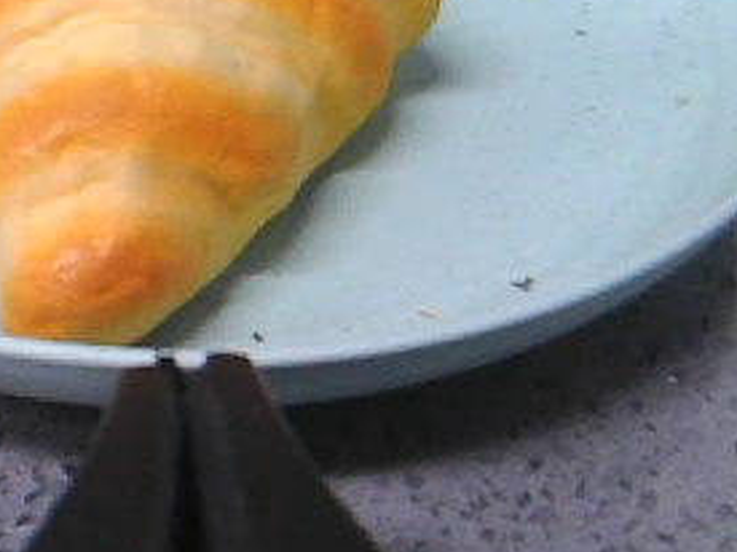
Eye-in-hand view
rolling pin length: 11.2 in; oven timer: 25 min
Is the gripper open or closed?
The gripper looks closed or nearly closed.

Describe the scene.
A golden-brown, croissant-shaped piece of bread sits on a pale blue plate with a few crumbs and dark specks on it. The plate rests on a speckled grey countertop. Two dark gripper fingers reach in from the bottom of the view, near the plate's rim.

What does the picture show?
A golden-brown bread roll on a light blue plate, with dark gripper fingers at the plate's near edge.

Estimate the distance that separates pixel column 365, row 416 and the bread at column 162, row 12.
5.9cm

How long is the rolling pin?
11.2 in

